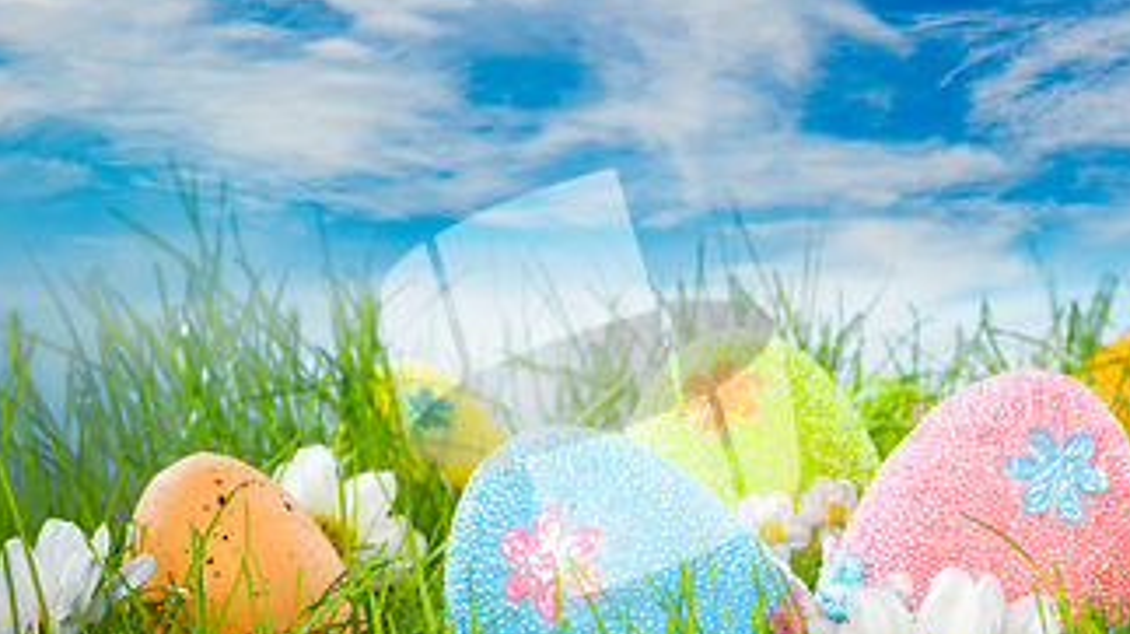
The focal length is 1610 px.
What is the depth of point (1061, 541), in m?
0.23
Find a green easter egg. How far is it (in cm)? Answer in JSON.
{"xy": [753, 418], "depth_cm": 28.1}
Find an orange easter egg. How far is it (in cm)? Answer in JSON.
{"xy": [232, 555], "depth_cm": 23.3}
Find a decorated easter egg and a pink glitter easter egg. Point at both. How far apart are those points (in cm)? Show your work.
Decorated easter egg: pixel (596, 583), depth ~ 22.1 cm
Pink glitter easter egg: pixel (1009, 499), depth ~ 23.3 cm
Gap across the image ~ 5.9 cm
Depth gap = 23.3 - 22.1 = 1.2 cm
Total distance = sqrt(gap across the image**2 + depth gap**2) = sqrt(5.9**2 + 1.2**2) = 6.0 cm
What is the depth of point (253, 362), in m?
0.37
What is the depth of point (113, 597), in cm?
22.0
